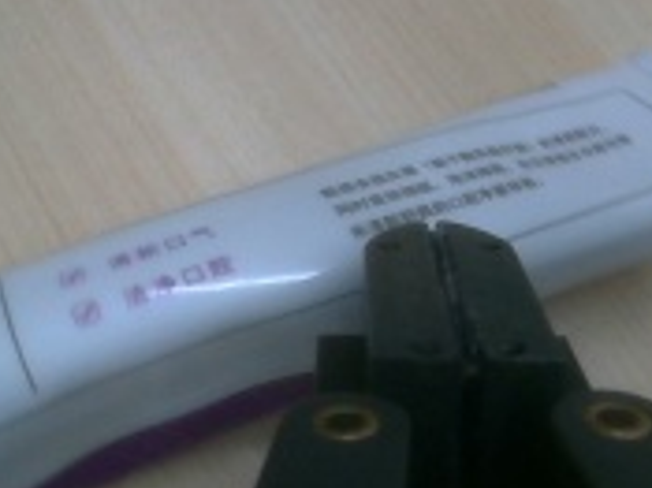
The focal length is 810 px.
what's the real distance the tube near [184, 292] to pixel [646, 229]
Roughly is fine. 7cm
what's the real distance pixel [277, 221] to pixel [244, 441]
Roughly is fine. 3cm
what's the real distance pixel [236, 113] to pixel [378, 478]
Roughly is fine. 10cm
quick q: pixel [333, 430] under 4cm from the cam? Write 1 for yes and 0 for no. 0
How far off is the tube near [184, 292] from whoever took this picture? Roughly is fine. 11cm
Given 10cm, is pixel [452, 333] nearer the camera than that? Write 1 for yes and 0 for no. 1
How far back from the lens is pixel [244, 441]? Roughly is fine. 11cm
